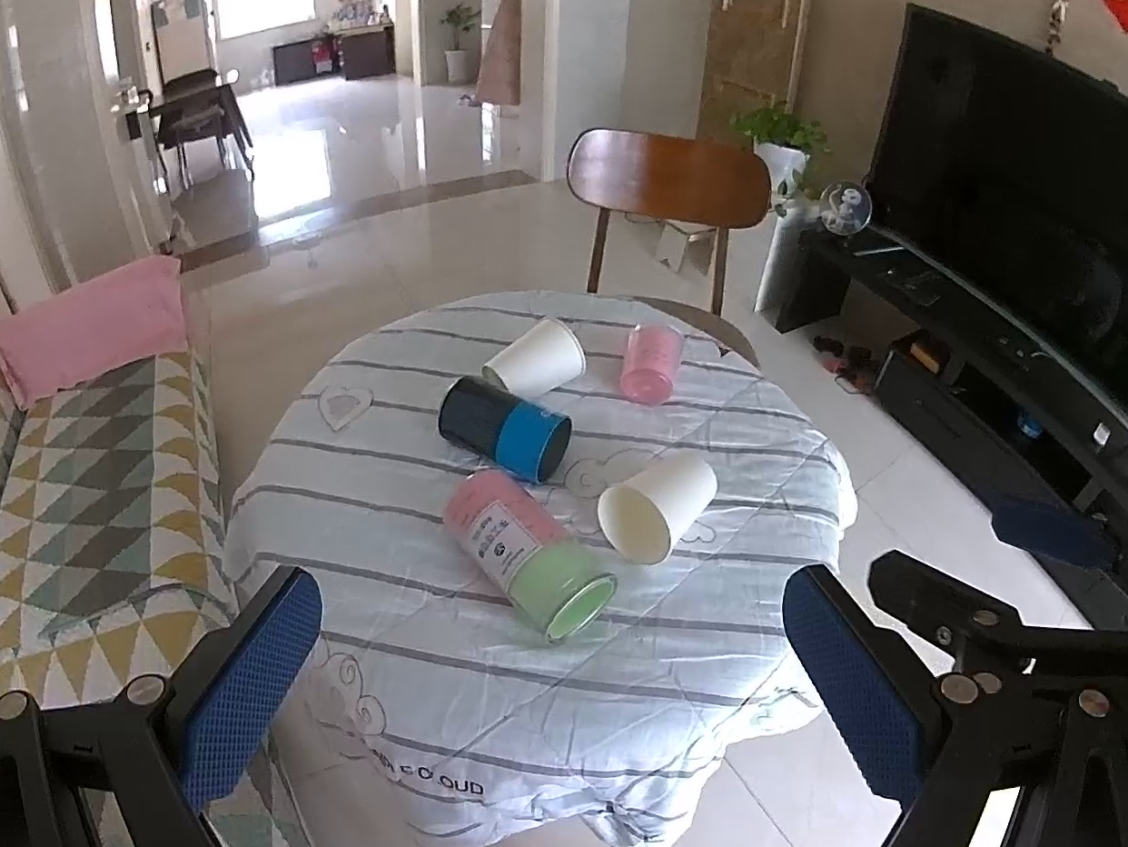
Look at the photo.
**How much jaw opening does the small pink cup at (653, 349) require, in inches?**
The small pink cup at (653, 349): about 2.2 in.

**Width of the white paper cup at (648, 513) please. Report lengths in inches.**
I'd put it at 2.3 in.

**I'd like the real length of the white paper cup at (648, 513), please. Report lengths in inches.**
4.1 in or so.

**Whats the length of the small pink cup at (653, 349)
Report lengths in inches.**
Maybe 3.3 in.

